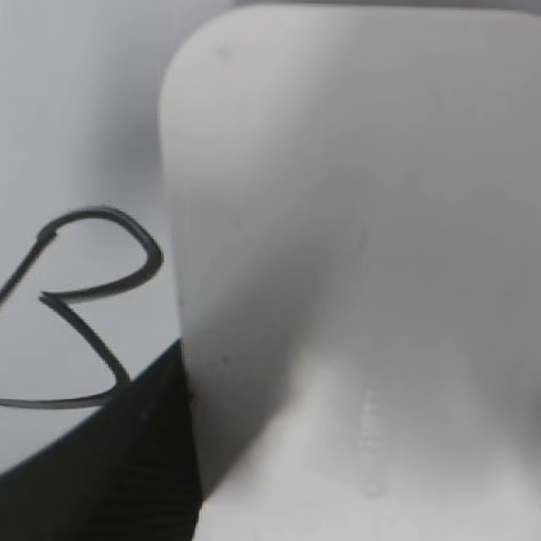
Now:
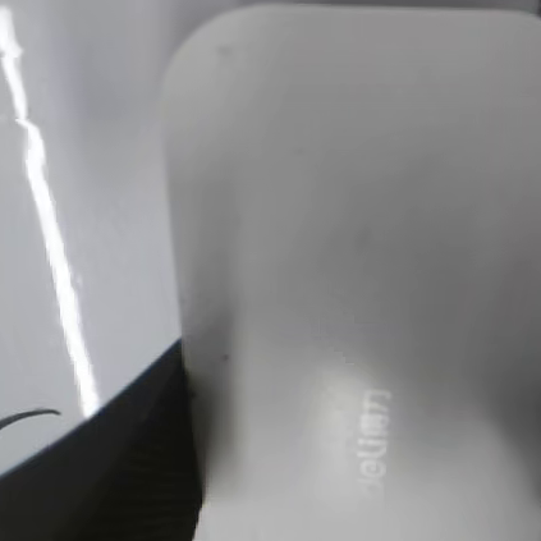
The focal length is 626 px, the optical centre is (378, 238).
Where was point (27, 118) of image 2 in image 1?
out of view
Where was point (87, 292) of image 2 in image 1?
out of view
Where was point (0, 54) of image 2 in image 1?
out of view
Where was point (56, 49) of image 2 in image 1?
out of view
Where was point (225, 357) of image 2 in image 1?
moved
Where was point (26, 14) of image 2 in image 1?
out of view
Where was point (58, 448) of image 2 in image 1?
on the gripper
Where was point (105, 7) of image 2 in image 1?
out of view
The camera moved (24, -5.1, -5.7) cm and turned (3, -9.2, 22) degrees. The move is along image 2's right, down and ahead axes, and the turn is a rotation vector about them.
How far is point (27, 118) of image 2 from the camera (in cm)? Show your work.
Match in image 1: out of view, so can't triangulate
Depth by eye ≈ 12.9 cm
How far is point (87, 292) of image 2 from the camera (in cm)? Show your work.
Match in image 1: out of view, so can't triangulate
Depth by eye ≈ 14.6 cm
